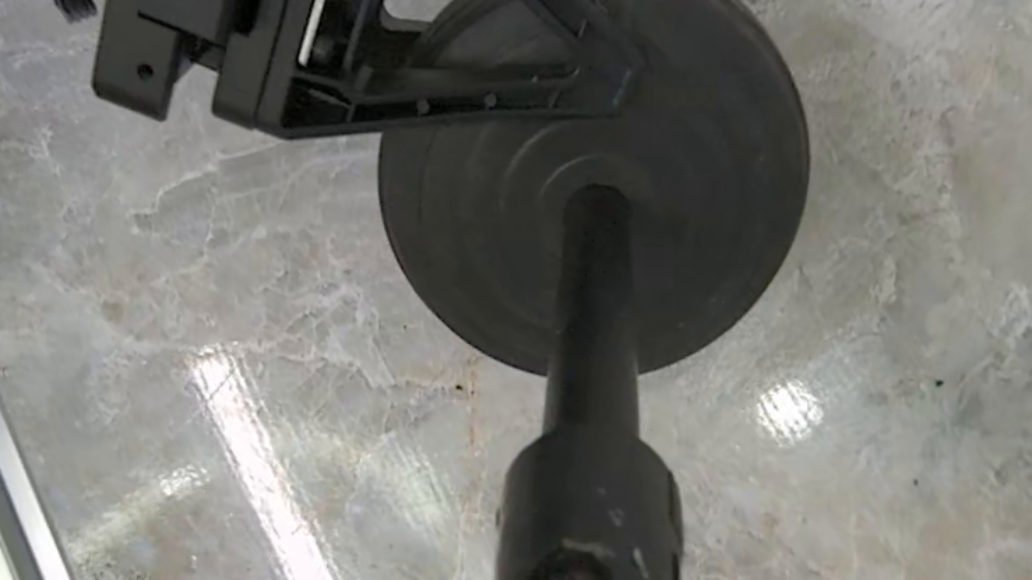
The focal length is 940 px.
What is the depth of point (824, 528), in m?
0.299
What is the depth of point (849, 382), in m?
0.306
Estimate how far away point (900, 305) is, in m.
0.309
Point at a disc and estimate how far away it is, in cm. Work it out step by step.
Location: (697, 153)
Edges: (457, 333), (760, 28)
Size in pixels = √((760 − 457)² + (333 − 28)²) = 430 px
Real size ≈ 10.5 cm
Depth = focal length × real size / size in pixels = 940 × 10.5 / 430 = 23.0 cm
